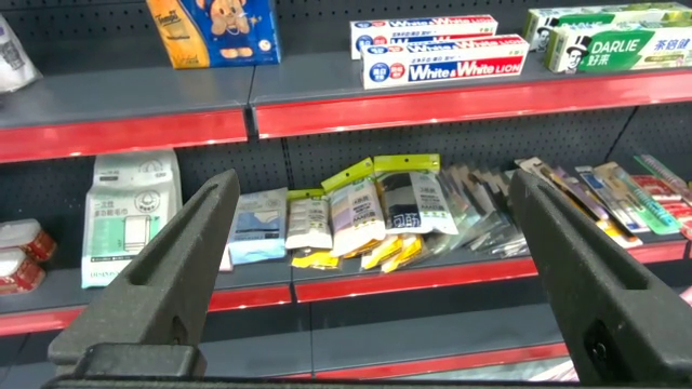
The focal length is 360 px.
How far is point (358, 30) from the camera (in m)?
0.496
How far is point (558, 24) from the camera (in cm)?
49.6
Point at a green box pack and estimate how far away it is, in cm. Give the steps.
Pixel: (623, 47)
Endpoints: (617, 24), (619, 71)
Apparent size = √((619 - 617)² + (71 - 24)²) = 47 px
Actual size ≈ 5.8 cm
Distance from the camera = focal length × actual size / apparent size = 360 × 5.8 / 47 = 44.4 cm
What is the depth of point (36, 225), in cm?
76.9
